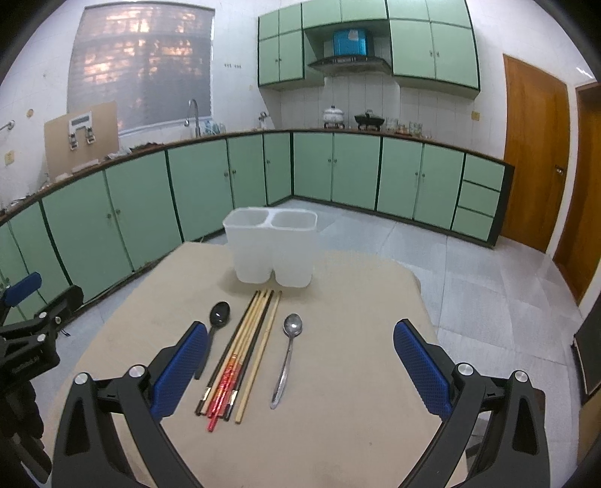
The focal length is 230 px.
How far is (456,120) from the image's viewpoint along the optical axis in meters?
1.60

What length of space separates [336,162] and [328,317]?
1993 mm

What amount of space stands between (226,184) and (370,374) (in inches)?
67.07

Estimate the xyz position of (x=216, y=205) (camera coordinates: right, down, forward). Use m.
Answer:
(-0.642, -0.386, 1.644)

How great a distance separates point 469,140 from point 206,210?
252.1 cm

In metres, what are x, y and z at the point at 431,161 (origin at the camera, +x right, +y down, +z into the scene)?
(1.064, -0.773, 1.552)

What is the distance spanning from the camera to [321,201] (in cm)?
235.7

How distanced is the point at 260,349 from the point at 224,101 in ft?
8.09

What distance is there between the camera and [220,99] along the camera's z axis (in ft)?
6.08

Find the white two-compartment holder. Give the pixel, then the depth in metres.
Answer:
(272, 248), 0.374 metres

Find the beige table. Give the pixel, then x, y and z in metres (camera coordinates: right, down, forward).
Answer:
(338,431), at (0.041, 0.189, 0.193)

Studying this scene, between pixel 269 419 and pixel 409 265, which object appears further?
pixel 409 265

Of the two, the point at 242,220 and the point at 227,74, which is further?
the point at 227,74

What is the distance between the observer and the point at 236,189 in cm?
176.0

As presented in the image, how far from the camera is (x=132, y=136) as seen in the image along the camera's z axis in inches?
50.86

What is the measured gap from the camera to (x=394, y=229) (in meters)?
1.83

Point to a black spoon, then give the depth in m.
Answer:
[219,313], 0.338 m

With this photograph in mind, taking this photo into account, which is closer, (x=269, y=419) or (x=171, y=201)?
(x=269, y=419)

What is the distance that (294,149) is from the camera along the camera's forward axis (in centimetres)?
223.7

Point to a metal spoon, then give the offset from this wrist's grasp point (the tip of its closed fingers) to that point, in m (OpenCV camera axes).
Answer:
[287, 356], offset (-0.018, 0.097, 0.156)

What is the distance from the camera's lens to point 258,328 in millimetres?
325
